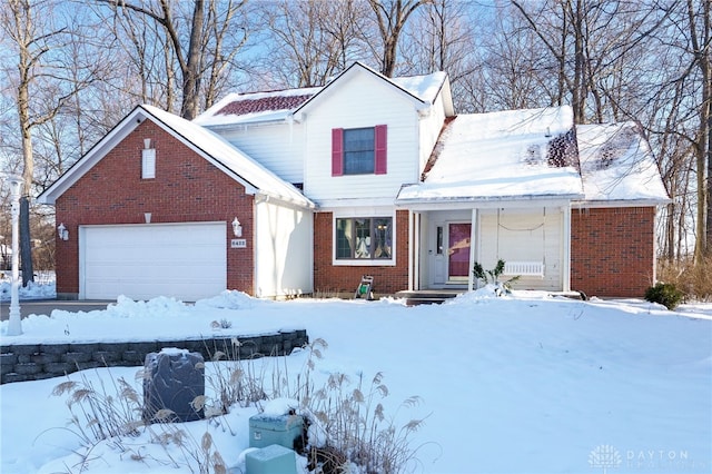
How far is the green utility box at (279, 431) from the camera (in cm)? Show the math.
Edges: (248, 429), (303, 430)
Real size ≈ 38.3 cm
Size in pixels = √((303 - 248)² + (430 - 429)²) = 55 px
Focal length ≈ 500 px
Distance from the camera = focal length × real size / size in pixels = 500 × 38.3 / 55 = 348.2 cm
